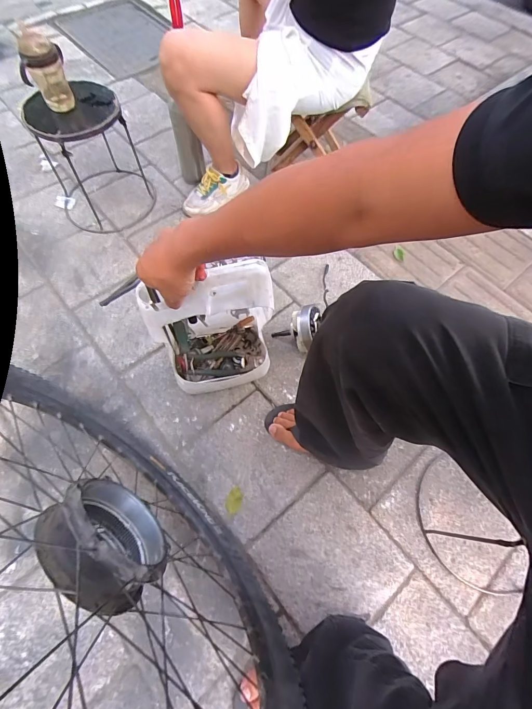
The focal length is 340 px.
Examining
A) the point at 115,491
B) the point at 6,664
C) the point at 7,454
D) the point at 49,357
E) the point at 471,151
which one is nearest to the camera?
the point at 471,151

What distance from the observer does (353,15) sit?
0.684 m

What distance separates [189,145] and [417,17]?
1.480 meters

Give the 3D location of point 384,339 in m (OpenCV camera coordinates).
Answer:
(0.124, -0.016, 0.354)

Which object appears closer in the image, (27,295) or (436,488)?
(436,488)

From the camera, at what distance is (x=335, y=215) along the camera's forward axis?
304 mm

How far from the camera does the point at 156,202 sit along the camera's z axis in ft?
3.523

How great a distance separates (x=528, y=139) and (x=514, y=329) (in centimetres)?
22.9

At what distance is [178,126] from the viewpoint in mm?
969

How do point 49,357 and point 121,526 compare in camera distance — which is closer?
point 121,526

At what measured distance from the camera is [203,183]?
3.340 ft

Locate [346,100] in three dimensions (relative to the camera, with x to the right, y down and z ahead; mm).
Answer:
(198, -629, 831)

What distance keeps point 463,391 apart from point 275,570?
1.788ft

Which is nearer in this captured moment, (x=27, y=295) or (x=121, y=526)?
(x=121, y=526)

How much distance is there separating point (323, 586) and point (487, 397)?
1.768 feet

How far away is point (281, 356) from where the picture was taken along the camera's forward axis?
0.877 meters

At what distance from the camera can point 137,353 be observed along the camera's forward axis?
2.861ft

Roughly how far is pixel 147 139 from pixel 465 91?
4.252ft

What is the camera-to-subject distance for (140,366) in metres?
0.857

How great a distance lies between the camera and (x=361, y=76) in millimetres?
787

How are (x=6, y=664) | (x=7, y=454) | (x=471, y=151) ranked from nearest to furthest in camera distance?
(x=471, y=151) → (x=6, y=664) → (x=7, y=454)

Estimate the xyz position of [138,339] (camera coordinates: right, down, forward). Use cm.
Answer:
(-33.6, -3.9, 88.6)

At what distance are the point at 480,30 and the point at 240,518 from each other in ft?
7.352
